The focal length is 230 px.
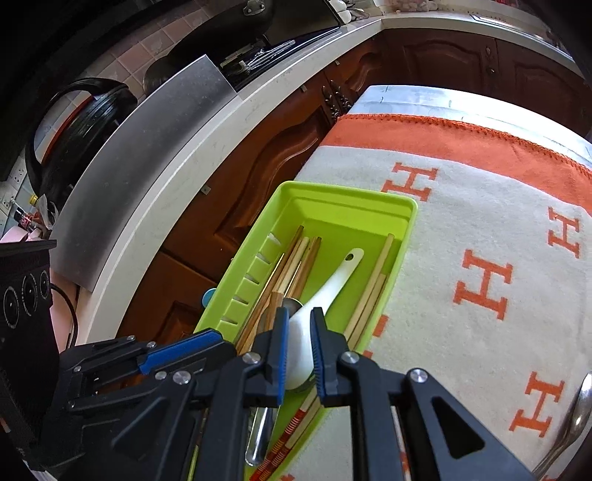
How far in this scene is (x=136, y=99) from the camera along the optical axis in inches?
12.13

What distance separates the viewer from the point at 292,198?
201 millimetres

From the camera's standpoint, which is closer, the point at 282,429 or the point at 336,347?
the point at 336,347

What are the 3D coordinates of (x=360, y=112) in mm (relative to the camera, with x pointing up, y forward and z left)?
(214, 281, -96)

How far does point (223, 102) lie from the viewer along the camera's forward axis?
0.860 ft

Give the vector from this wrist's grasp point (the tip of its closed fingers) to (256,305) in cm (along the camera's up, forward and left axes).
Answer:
(-0.8, 6.6, 3.7)

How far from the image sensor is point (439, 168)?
0.181m

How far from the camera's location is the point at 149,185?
233mm

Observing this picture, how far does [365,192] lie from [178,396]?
0.513 ft

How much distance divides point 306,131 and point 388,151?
7.65 inches

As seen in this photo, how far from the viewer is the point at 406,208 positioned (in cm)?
13.6

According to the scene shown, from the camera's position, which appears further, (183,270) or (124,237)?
(183,270)

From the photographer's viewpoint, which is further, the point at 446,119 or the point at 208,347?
the point at 446,119

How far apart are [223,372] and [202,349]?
2.00 inches

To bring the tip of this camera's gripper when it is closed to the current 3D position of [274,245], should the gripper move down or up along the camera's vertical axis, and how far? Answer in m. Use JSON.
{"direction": "up", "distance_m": 0.045}

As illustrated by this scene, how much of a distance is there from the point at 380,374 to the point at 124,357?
14.8cm

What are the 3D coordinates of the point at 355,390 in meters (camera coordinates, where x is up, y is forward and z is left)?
(-0.045, 0.064, -0.020)

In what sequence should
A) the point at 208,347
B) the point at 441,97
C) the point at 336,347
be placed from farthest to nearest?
1. the point at 441,97
2. the point at 208,347
3. the point at 336,347

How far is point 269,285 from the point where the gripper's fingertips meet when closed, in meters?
0.073

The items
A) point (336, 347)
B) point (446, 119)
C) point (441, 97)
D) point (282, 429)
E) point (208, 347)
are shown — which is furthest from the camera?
point (441, 97)

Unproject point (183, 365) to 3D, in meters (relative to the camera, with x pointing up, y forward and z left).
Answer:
(-0.060, 0.102, 0.062)

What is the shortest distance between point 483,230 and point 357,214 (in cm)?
11.0

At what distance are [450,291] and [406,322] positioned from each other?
0.041 meters

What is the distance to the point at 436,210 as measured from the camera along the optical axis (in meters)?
0.165

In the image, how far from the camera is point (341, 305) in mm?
166

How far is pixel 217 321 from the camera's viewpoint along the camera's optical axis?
17.1 centimetres

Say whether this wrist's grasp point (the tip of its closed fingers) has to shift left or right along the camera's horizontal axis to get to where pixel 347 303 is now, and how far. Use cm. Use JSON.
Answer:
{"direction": "right", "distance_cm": 3.8}
